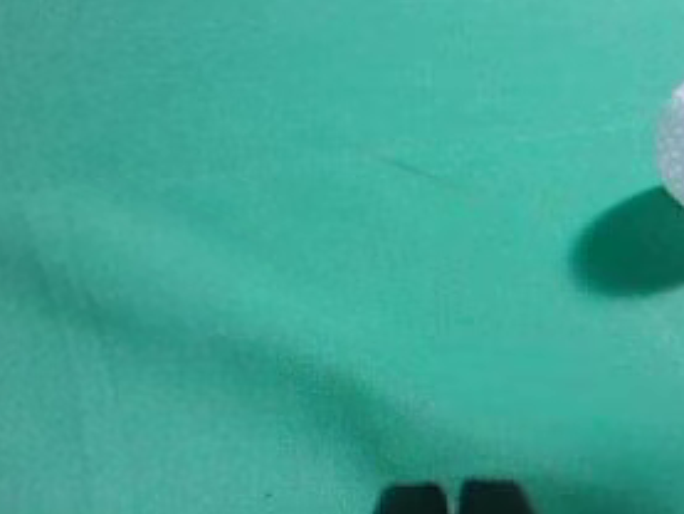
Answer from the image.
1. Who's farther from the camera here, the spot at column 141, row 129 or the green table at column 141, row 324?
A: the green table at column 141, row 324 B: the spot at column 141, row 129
B
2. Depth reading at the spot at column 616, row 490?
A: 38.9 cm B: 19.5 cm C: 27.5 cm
C
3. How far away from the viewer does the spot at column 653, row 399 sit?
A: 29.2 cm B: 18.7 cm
A
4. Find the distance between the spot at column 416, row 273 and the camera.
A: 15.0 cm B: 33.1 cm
B
